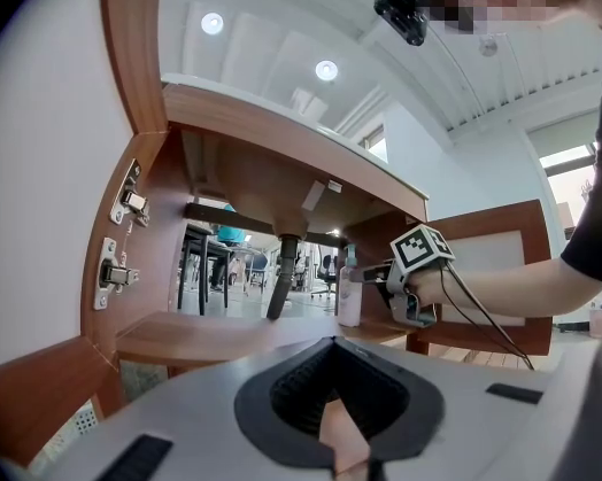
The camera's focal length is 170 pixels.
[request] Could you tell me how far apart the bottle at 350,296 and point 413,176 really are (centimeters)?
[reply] 298.8 cm.
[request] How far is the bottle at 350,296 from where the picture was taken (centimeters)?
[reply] 36.5 cm.
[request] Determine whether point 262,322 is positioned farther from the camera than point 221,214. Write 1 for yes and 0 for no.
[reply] 0
